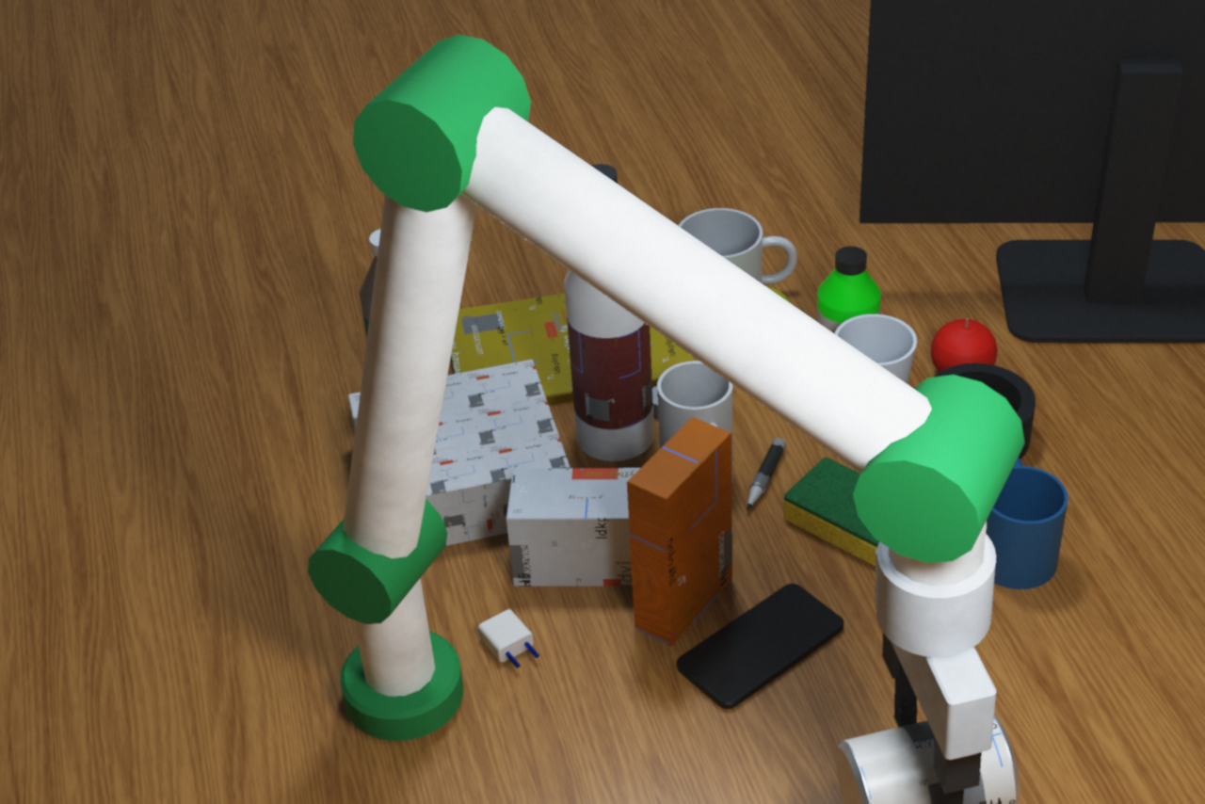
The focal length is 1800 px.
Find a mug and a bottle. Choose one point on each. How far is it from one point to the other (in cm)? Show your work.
Mug: at (1024, 539), depth ~ 153.2 cm
Bottle: at (608, 370), depth ~ 165.1 cm
Difference across the image ~ 38.2 cm
Depth difference = 165.1 - 153.2 = 11.9 cm
Straight-line distance = sqrt(difference across the image**2 + depth difference**2) = sqrt(38.2**2 + 11.9**2) = 40.0 cm
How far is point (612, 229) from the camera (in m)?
1.052
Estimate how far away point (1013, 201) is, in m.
1.814
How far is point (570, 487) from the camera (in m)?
1.575
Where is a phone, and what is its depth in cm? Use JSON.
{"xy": [759, 645], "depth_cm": 152.6}
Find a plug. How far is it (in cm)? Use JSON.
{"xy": [506, 636], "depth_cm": 153.4}
